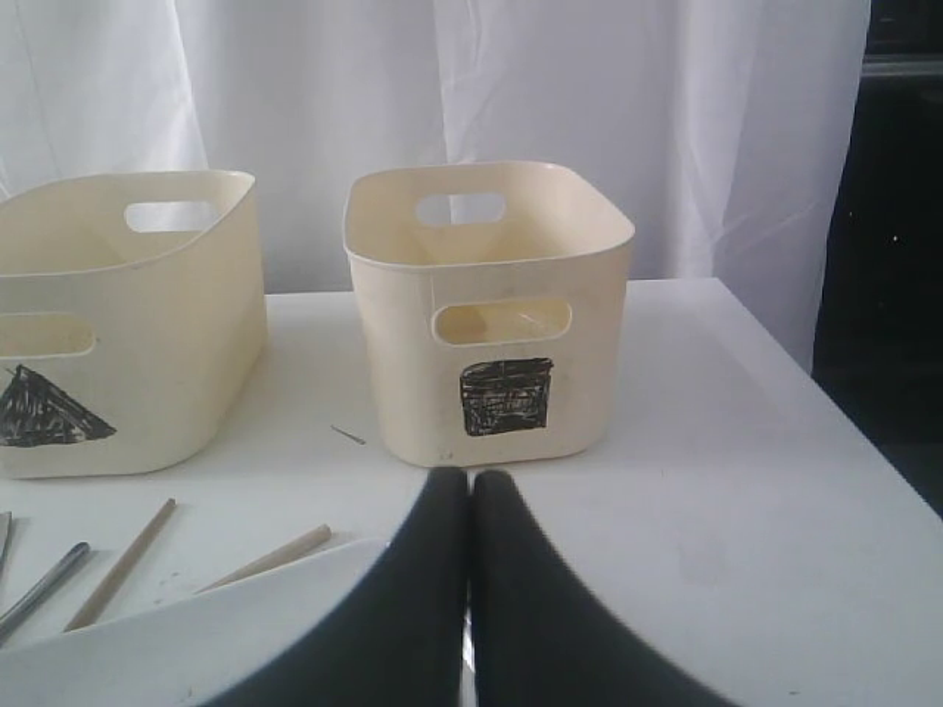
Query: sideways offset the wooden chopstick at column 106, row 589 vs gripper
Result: 18.4 centimetres to the left
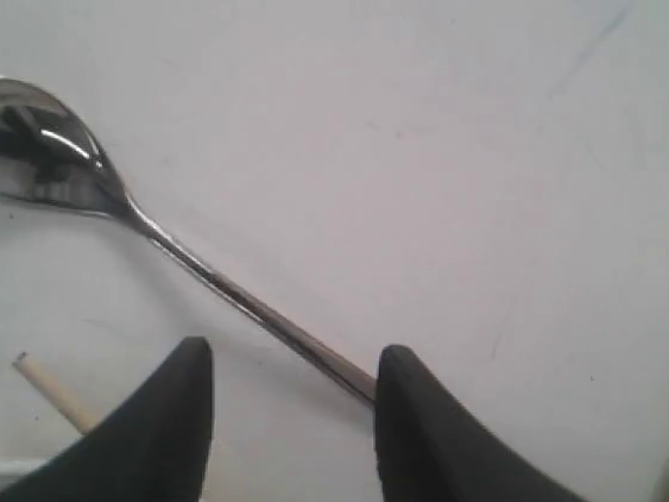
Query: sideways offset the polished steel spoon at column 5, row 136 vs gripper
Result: 7.5 centimetres to the left
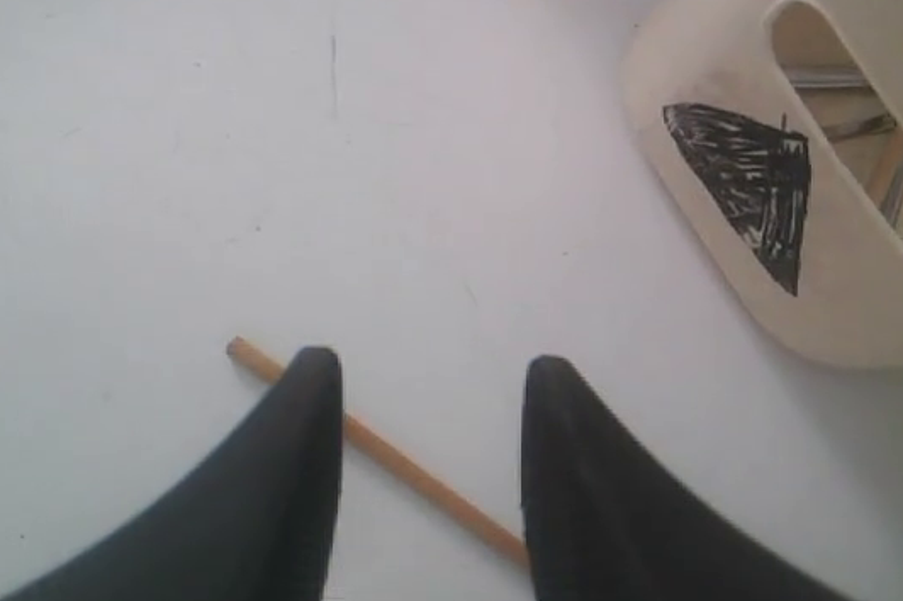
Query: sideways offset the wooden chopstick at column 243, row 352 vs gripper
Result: 6.6 centimetres to the left
